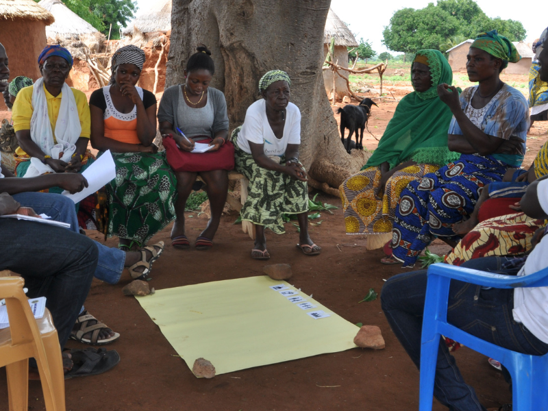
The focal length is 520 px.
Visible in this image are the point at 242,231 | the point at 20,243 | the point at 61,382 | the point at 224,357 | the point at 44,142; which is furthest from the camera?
the point at 242,231

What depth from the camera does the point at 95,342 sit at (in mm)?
2758

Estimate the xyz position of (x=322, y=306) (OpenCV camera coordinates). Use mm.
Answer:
(309, 646, 3307)

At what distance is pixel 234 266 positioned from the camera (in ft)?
13.3

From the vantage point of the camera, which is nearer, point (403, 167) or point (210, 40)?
point (403, 167)

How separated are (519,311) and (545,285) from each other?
0.14 metres

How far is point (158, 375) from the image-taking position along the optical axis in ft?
8.16

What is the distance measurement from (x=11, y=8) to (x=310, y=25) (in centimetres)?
901

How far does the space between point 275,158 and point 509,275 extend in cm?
278

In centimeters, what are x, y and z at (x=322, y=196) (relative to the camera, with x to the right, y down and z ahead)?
(59, -10, 628)

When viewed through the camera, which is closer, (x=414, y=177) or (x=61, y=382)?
(x=61, y=382)

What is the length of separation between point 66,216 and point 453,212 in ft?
7.46

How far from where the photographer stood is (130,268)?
368 cm

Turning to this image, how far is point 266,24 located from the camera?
5.08 m

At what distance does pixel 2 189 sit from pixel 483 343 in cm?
230

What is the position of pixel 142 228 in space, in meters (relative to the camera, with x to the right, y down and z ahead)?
(-1.05, 0.18, 4.14)

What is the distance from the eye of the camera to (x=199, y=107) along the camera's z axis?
448 centimetres

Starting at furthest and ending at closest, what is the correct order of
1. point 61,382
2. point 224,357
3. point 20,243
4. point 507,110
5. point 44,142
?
point 44,142
point 507,110
point 224,357
point 20,243
point 61,382

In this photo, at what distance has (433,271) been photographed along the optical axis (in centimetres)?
173

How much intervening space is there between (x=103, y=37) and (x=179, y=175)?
53.2 ft

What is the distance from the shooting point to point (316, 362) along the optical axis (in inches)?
104

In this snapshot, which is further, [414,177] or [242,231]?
[242,231]

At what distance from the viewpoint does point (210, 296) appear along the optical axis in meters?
3.45
